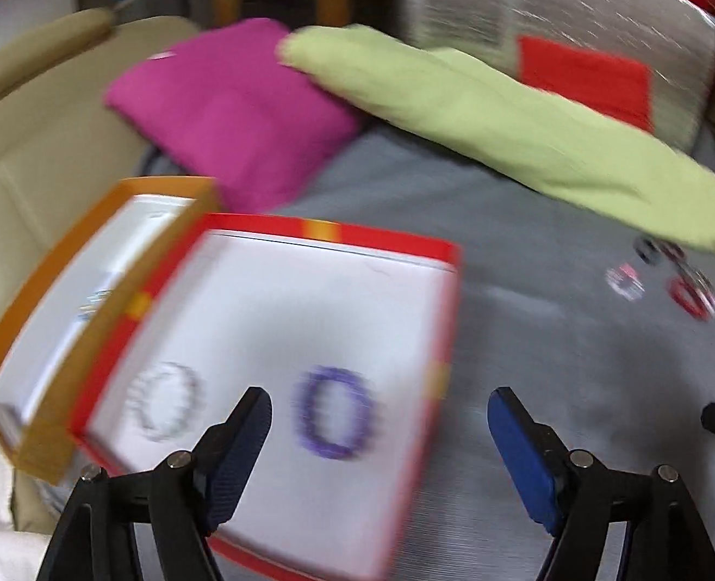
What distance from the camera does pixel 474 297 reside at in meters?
0.276

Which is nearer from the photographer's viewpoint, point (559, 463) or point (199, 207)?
point (559, 463)

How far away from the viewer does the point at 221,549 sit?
0.137m

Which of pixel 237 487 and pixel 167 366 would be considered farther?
pixel 167 366

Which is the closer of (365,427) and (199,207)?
(365,427)

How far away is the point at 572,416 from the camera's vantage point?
19.3 cm

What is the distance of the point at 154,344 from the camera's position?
0.262 meters

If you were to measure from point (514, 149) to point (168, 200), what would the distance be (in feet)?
1.468

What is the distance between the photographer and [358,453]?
0.189 m

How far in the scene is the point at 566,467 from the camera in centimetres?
6.1

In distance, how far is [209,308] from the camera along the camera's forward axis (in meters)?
0.282

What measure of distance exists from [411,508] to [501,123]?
426 mm

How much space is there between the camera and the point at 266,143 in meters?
0.380

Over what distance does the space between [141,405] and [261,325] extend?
4.97 inches

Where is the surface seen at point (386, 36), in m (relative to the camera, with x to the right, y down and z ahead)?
(0.039, -0.407, 0.421)

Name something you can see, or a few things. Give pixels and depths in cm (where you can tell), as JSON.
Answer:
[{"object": "orange-rimmed box", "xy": [51, 311]}, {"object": "red-rimmed box", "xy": [291, 227], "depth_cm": 31.7}, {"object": "pale beaded bracelet", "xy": [164, 402]}, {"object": "purple bracelet", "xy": [335, 413]}, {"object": "grey bedspread", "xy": [514, 338], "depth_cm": 24.5}, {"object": "green cloth", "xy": [514, 131], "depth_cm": 36.2}]

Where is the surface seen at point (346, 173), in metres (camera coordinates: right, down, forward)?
(-0.016, -0.156, 0.428)

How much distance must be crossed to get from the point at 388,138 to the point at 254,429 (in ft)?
1.526
